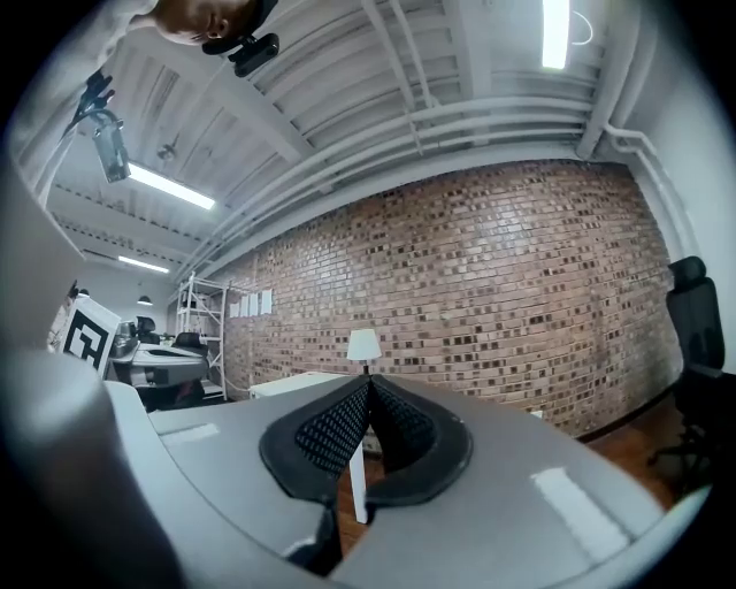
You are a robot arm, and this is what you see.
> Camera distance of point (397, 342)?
122.5 cm
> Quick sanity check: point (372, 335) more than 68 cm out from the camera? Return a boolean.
true
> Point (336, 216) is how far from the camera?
172.1 cm
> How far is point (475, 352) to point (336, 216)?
172.4 cm
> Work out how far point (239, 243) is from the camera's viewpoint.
259.2 cm
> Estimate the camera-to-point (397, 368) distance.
118.2 cm
